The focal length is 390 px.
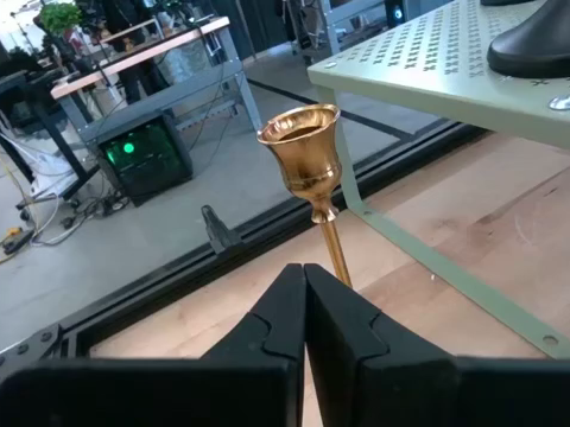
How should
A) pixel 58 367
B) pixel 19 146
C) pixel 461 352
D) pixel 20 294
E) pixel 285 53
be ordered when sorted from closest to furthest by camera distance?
pixel 58 367 → pixel 461 352 → pixel 20 294 → pixel 19 146 → pixel 285 53

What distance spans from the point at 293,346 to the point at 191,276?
313 mm

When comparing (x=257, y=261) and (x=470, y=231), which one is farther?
(x=257, y=261)

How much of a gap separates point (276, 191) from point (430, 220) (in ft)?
6.01

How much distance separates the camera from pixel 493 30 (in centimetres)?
26.5

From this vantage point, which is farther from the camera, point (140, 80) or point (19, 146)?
point (19, 146)

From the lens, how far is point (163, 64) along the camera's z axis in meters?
2.42

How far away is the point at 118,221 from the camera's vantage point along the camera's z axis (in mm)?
2439

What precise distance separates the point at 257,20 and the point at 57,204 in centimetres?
270.9

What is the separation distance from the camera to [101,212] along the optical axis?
2.60m

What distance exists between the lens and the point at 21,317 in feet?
6.21

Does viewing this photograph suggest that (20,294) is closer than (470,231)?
No

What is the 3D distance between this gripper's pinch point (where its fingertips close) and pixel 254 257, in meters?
0.27

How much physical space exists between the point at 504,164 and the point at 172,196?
2323 mm

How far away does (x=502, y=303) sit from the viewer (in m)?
0.27

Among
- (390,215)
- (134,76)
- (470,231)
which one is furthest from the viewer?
(134,76)

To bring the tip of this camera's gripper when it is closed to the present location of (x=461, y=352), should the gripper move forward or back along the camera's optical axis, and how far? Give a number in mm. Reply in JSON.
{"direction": "forward", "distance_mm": 147}

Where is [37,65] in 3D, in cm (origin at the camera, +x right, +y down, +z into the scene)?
(-175.3, -104.7, 264.0)

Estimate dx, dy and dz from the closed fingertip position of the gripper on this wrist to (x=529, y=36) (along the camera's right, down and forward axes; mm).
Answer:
(116, -109, 86)

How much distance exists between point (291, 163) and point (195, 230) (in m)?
1.98

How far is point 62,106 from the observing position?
8.047 feet

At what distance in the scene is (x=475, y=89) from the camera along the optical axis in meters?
0.20

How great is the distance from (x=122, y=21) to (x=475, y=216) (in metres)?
2.55

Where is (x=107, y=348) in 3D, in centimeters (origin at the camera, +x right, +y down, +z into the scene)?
(-16.0, 12.1, 33.7)

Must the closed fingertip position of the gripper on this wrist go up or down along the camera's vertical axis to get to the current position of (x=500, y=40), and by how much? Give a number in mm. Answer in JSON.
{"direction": "up", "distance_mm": 114}

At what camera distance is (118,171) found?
95.06 inches

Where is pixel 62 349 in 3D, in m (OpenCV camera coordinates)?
(-0.195, 0.119, 0.325)
